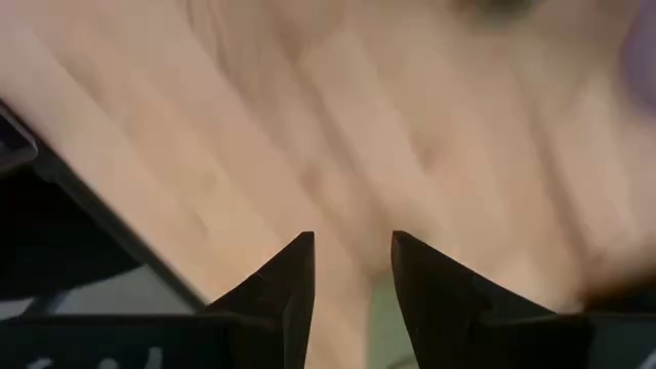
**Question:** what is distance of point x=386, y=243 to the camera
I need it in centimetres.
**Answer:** 29.4 cm from the camera.

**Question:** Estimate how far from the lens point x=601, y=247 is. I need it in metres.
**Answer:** The depth is 0.301 m.

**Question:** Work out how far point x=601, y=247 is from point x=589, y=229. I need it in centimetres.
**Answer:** Best guess: 2.5 cm.

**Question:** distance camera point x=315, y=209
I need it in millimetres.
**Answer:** 280 mm.

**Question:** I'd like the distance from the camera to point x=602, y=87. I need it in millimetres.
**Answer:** Its depth is about 245 mm.

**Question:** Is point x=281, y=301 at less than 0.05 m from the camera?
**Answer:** Nope

